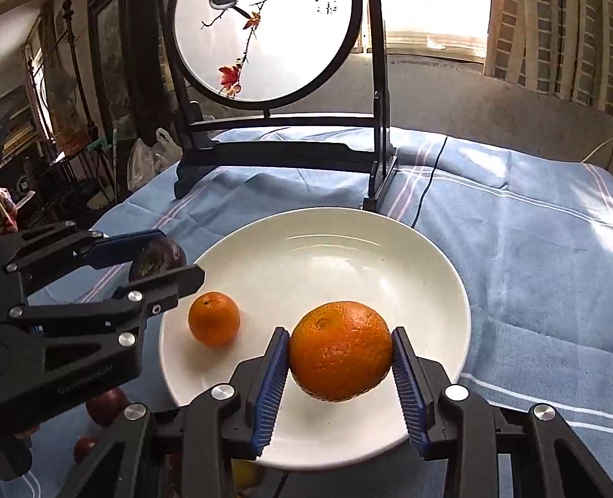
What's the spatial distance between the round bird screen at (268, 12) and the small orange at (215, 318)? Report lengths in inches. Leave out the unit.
14.8

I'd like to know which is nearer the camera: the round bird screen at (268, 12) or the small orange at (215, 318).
small orange

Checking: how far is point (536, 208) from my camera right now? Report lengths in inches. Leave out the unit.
13.0

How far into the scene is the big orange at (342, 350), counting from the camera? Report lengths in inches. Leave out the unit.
4.0

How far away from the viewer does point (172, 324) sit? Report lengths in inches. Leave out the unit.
9.5

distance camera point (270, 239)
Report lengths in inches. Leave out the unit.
12.8

